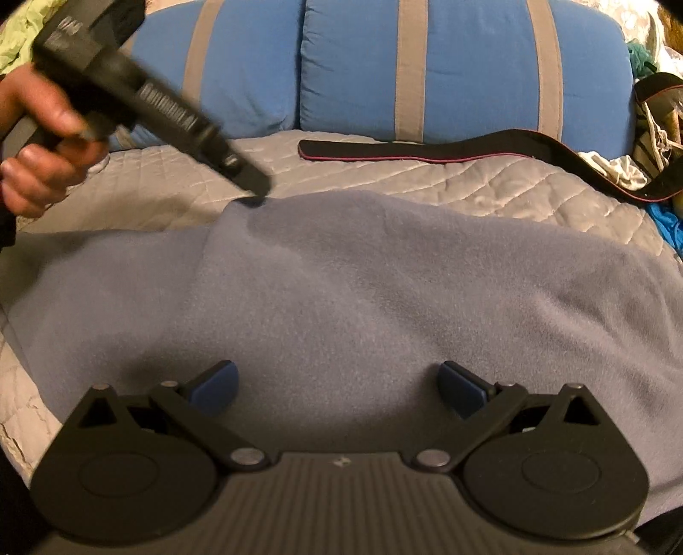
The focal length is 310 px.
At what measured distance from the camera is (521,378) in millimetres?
131

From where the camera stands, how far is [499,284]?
167mm

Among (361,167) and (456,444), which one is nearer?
(456,444)

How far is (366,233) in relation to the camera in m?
0.17

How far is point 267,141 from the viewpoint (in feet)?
1.50

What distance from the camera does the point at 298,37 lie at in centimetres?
42.9

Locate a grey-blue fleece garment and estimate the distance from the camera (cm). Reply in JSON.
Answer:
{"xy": [363, 290], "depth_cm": 15.5}

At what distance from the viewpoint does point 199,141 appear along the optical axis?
13.7 centimetres

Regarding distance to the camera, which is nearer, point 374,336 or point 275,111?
point 374,336

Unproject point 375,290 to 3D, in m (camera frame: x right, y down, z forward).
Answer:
(0.018, 0.001, 0.157)

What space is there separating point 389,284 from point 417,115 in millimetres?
370

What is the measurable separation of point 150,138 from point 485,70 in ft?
2.10

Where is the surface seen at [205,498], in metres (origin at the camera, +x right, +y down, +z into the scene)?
(-0.022, 0.036, 0.042)

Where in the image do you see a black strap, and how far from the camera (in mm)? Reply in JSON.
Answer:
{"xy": [427, 149], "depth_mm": 395}

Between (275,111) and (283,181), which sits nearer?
(283,181)

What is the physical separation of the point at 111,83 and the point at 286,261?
12.9 cm

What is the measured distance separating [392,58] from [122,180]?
487 millimetres

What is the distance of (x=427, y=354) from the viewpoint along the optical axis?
142 millimetres

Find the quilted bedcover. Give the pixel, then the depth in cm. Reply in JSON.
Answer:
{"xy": [427, 179], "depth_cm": 35.3}

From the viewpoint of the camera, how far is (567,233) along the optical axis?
0.560ft
